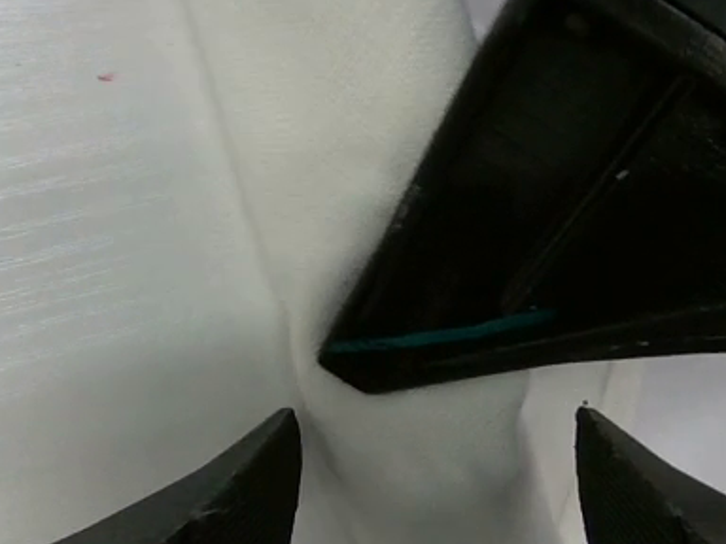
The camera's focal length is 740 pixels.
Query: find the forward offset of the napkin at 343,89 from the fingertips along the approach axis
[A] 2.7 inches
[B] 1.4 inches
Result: B
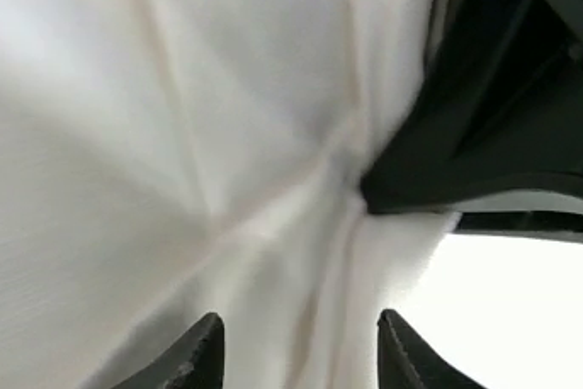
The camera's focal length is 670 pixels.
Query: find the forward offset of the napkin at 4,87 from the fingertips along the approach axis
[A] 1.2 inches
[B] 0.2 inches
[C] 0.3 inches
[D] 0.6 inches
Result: A
